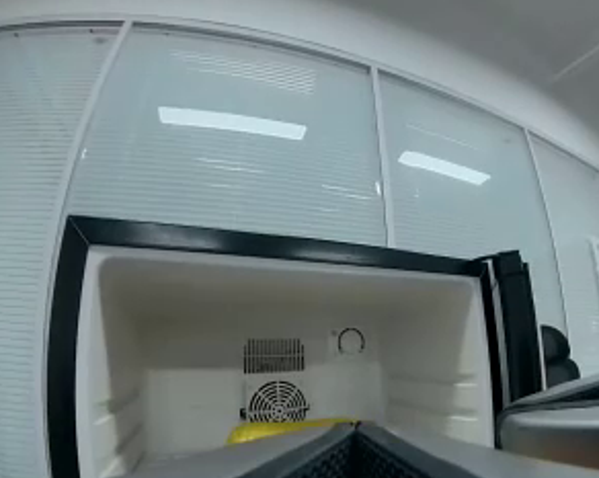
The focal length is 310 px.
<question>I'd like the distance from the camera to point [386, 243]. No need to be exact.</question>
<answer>The camera is 105 cm from point [386, 243].</answer>
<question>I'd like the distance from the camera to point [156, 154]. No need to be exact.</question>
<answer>The camera is 95 cm from point [156, 154].</answer>
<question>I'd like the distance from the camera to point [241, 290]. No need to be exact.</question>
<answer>The camera is 29 cm from point [241, 290].</answer>
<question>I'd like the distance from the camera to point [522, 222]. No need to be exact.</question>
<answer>The camera is 131 cm from point [522, 222].</answer>
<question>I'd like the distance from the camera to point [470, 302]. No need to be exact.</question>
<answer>The camera is 30 cm from point [470, 302].</answer>
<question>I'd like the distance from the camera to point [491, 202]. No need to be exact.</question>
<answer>The camera is 128 cm from point [491, 202].</answer>
